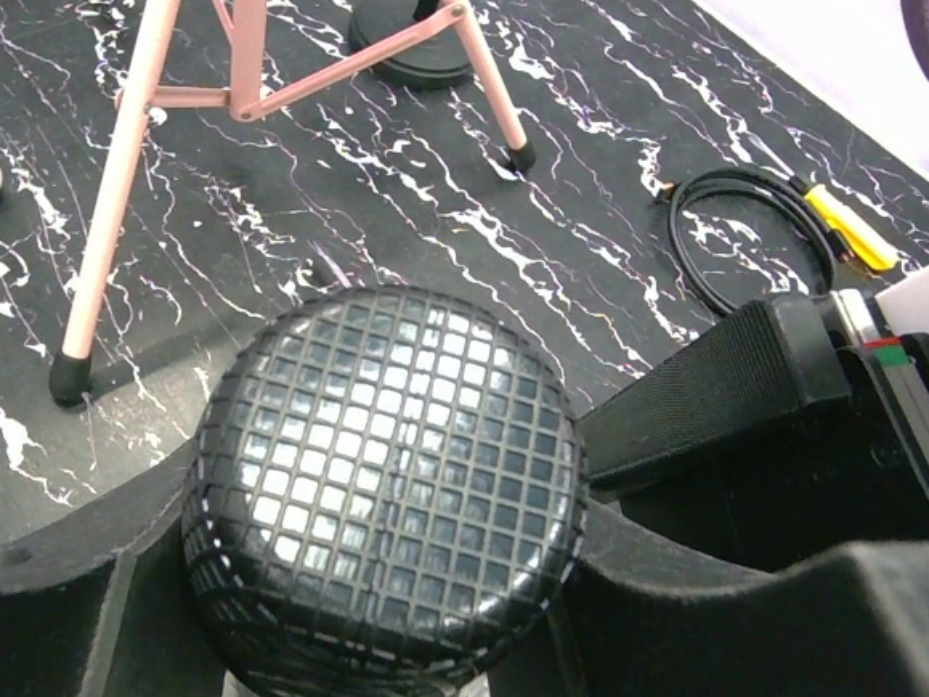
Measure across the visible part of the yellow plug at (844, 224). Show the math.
True span ≈ 8.5 cm
Edges: (807, 192), (893, 267)
Span in the image = sqrt((893 - 807)^2 + (267 - 192)^2) = 114 px
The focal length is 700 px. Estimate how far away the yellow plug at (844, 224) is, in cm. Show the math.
Depth = focal length * true span / span in the image = 700 * 8.5 / 114 = 52.2 cm
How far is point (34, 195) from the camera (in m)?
0.430
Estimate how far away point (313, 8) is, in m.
0.569
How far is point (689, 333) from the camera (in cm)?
47.3
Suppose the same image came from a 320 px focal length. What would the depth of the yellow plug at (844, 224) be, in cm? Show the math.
Depth = focal length * true span / span in the image = 320 * 8.5 / 114 = 23.9 cm
